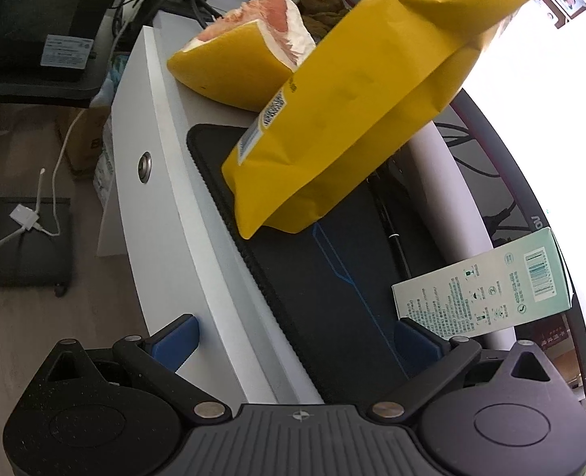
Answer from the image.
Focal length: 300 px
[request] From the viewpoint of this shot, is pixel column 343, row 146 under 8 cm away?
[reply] nope
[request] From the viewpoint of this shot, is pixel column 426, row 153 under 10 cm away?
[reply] nope
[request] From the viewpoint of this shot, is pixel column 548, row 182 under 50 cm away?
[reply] yep
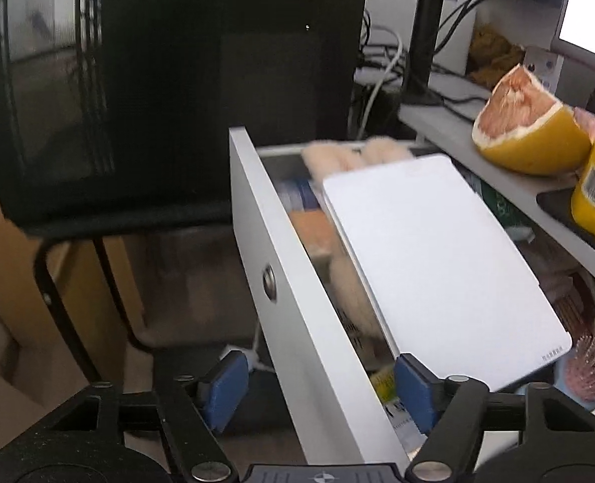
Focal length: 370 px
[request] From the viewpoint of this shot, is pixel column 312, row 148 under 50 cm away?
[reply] yep
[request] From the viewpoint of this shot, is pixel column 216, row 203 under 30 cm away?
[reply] nope
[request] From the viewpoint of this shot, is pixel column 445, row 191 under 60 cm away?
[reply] yep
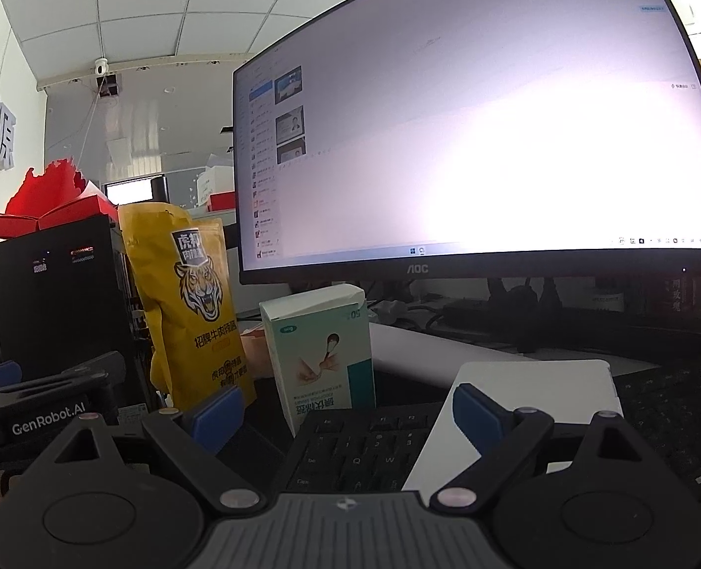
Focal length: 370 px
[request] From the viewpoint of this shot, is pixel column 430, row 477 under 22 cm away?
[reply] yep
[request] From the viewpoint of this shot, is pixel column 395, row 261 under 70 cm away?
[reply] yep
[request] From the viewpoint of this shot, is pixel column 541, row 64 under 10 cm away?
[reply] nope
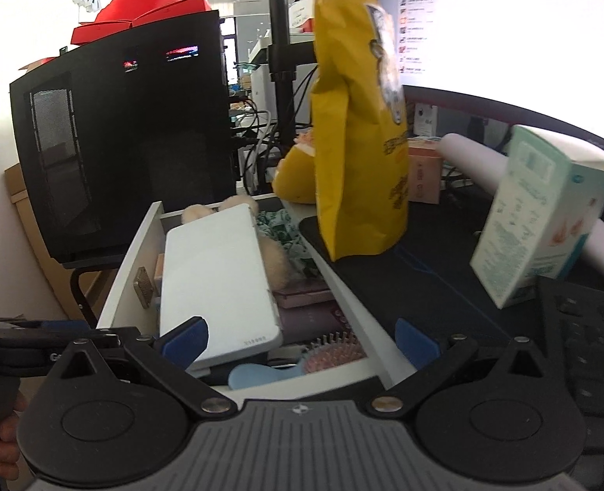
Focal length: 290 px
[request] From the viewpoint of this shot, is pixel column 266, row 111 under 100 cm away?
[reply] yep
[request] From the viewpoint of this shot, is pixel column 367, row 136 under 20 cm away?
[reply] yep
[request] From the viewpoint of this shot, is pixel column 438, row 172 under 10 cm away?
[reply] nope
